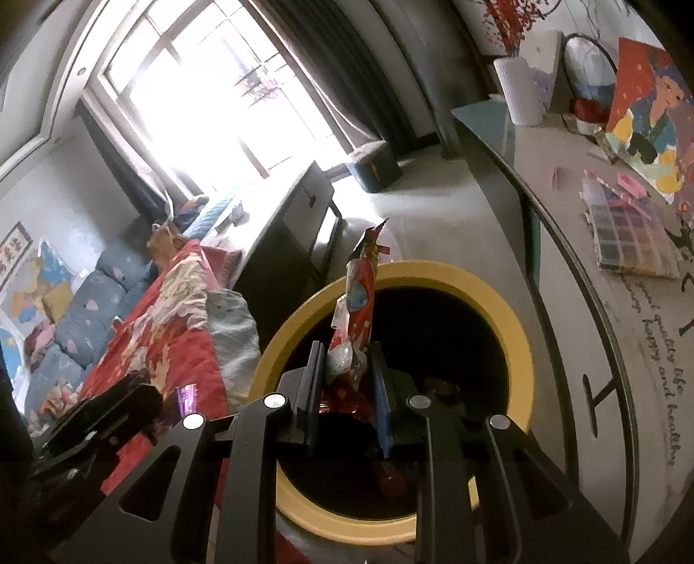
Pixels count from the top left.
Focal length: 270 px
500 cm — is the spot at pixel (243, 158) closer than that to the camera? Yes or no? yes
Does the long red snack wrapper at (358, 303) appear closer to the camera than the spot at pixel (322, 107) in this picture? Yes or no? yes
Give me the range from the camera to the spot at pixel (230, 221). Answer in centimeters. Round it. approximately 118 cm
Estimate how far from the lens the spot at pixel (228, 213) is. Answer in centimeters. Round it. approximately 133 cm
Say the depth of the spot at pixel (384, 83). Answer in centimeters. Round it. approximately 135 cm
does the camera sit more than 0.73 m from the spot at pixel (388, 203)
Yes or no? yes
